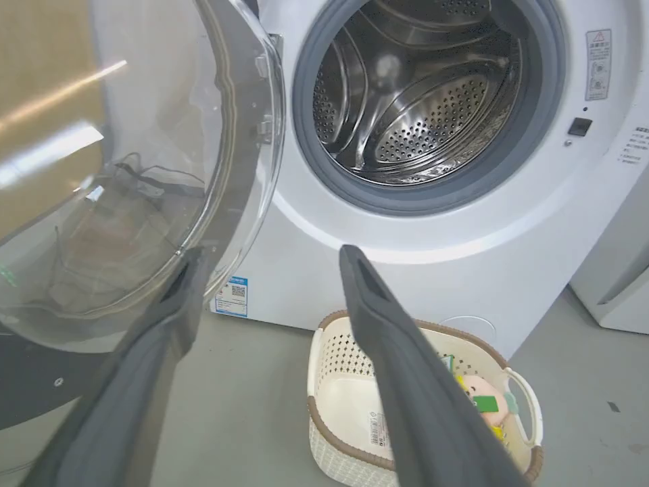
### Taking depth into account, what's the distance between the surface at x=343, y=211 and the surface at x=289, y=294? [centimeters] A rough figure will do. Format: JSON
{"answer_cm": 20}

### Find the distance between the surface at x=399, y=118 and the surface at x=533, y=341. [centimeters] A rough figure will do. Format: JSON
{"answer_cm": 60}

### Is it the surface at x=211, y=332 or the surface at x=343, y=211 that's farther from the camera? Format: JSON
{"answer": "surface at x=211, y=332"}

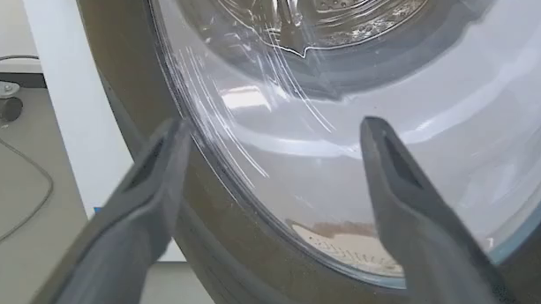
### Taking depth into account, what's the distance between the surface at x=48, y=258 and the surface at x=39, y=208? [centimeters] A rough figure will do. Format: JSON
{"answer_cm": 12}

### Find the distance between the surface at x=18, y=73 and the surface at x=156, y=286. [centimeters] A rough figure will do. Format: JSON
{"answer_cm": 70}

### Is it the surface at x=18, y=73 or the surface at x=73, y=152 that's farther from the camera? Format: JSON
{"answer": "surface at x=18, y=73"}

